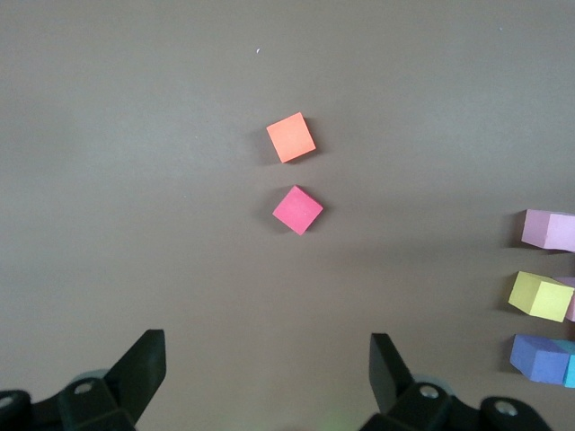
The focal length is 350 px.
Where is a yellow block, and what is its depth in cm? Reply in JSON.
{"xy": [537, 295], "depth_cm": 58.8}
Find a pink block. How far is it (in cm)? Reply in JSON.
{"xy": [298, 210], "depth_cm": 57.0}
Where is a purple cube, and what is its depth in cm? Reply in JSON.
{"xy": [542, 361], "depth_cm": 60.7}
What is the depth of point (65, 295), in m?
0.662
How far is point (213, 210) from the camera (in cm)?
63.2
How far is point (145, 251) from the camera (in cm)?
64.6
